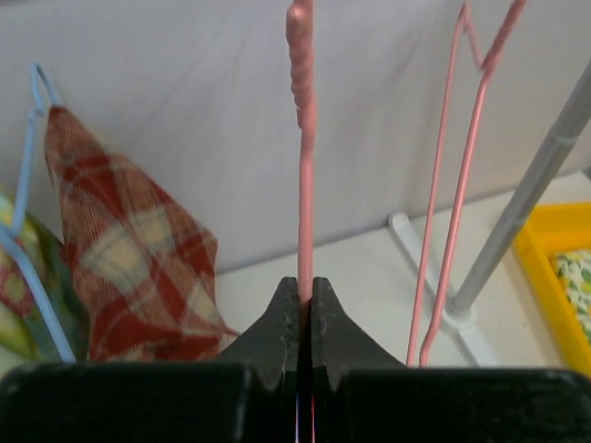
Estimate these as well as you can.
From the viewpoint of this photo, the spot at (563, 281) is 61.3 centimetres away.
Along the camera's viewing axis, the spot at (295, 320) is 10.1 centimetres out.
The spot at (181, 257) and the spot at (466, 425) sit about 37.7 centimetres from each other.
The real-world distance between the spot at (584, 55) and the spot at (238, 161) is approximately 46.9 centimetres.
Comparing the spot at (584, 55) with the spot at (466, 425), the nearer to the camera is the spot at (466, 425).
